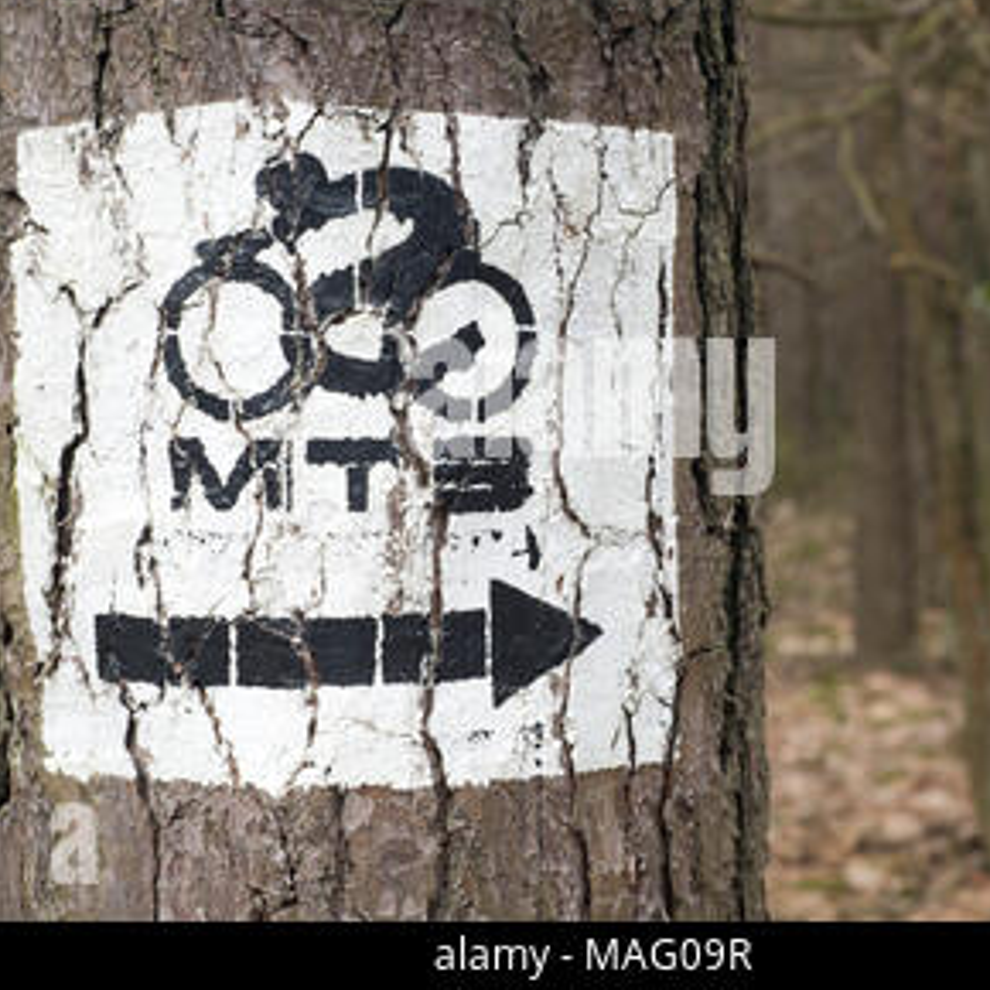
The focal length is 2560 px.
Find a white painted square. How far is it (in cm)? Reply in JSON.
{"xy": [315, 527], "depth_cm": 79.9}
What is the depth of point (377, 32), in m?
0.80
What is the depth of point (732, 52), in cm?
87.6
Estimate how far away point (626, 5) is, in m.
0.83
